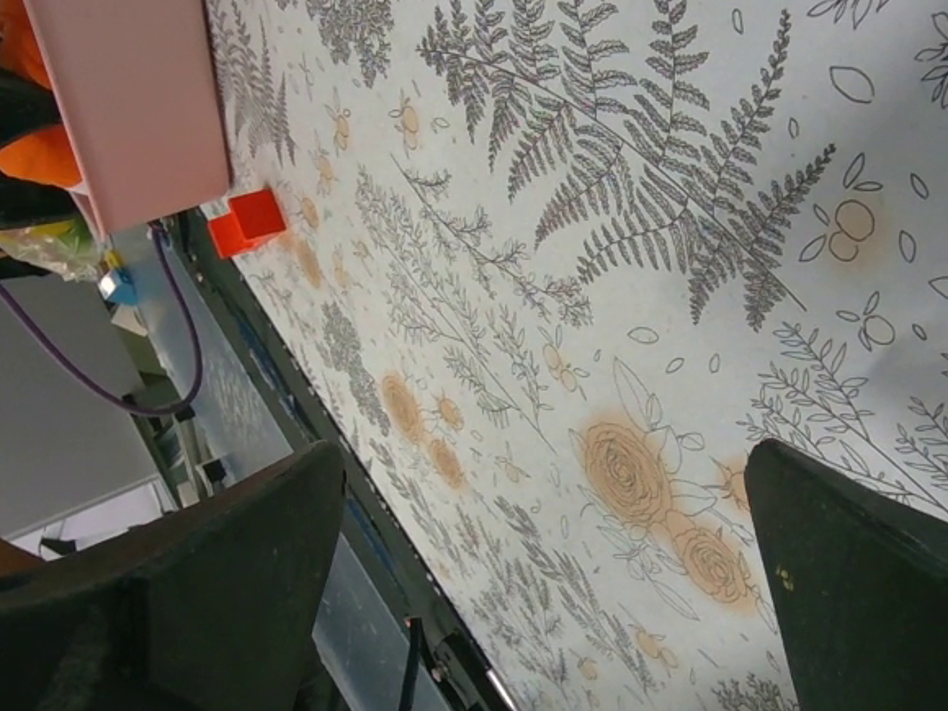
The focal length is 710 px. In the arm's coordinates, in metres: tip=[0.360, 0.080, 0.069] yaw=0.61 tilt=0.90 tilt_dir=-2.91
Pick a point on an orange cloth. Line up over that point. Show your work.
Orange cloth: pixel (35, 157)
Spot straight below the gripper: (736, 348)
Gap right in the image ≈ -0.389 m
Gap up in the image ≈ -0.015 m (measured parallel to the ground, though from here the point appears above the landing spot)
Image right, in the arm's axes = (cos(yaw), sin(yaw)) = (cos(0.61), sin(0.61)) = (0.820, 0.573)
Image up, in the arm's axes = (-sin(yaw), cos(yaw)) = (-0.573, 0.820)
Move = gap right × image right + gap up × image up = -0.389 × (0.820, 0.573) + (-0.015) × (-0.573, 0.820) = (-0.310, -0.235) m
Target = tip + move = (0.360, 0.080) + (-0.310, -0.235) = (0.050, -0.155) m
Distance to move = √((-0.310)² + (-0.235)²) = 0.389 m
Lined up already (within 0.02 m)? 0.389 ≥ 0.02, so no
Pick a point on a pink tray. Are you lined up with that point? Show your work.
Pink tray: pixel (116, 17)
Spot straight below the gripper: (736, 348)
Gap right in the image ≈ -0.356 m
Gap up in the image ≈ 0.053 m
Image right, in the arm's axes = (cos(yaw), sin(yaw)) = (cos(0.61), sin(0.61)) = (0.820, 0.573)
Image up, in the arm's axes = (-sin(yaw), cos(yaw)) = (-0.573, 0.820)
Move = gap right × image right + gap up × image up = -0.356 × (0.820, 0.573) + 0.053 × (-0.573, 0.820) = (-0.322, -0.161) m
Target = tip + move = (0.360, 0.080) + (-0.322, -0.161) = (0.038, -0.081) m
Distance to move = √((-0.322)² + (-0.161)²) = 0.360 m
Lined up (within 0.02 m)? 0.360 ≥ 0.02, so no
